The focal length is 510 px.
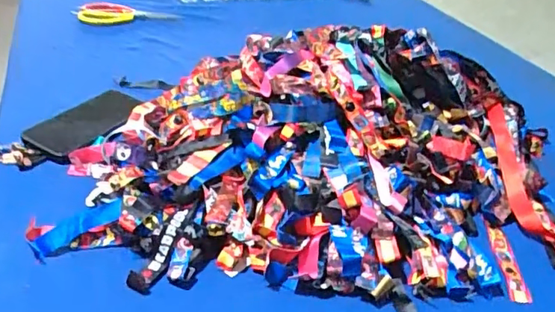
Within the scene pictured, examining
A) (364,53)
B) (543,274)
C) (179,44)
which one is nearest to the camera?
(543,274)

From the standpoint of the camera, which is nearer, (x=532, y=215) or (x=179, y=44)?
(x=532, y=215)

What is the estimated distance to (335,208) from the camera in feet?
1.730

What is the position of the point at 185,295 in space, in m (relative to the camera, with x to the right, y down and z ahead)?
(-0.087, 0.133, 0.490)

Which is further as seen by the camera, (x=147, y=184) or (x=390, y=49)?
(x=390, y=49)

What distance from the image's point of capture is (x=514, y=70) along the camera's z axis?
106.6 centimetres

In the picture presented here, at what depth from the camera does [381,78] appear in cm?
66.0

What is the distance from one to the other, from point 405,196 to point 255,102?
21.2 centimetres

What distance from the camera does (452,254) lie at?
0.530 m

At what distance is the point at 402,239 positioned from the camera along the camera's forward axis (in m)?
0.547

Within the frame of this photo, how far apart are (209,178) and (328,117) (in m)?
0.152

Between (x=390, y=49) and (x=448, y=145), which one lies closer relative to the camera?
(x=448, y=145)

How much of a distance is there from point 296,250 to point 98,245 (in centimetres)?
20.3

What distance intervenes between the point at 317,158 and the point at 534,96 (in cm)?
64.9

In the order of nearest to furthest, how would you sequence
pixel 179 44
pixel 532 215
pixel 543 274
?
pixel 543 274 → pixel 532 215 → pixel 179 44

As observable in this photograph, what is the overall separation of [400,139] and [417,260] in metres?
0.151

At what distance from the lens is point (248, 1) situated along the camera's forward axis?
1294mm

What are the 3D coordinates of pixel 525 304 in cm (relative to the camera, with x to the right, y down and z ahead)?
(24.8, 14.9, 50.1)

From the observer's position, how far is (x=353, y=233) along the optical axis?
0.520 meters

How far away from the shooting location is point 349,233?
1.708ft

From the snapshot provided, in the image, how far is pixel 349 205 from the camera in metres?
0.512

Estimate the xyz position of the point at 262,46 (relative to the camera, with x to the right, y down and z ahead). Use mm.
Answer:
(-22, -160, 748)

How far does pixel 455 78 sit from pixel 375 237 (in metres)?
0.312
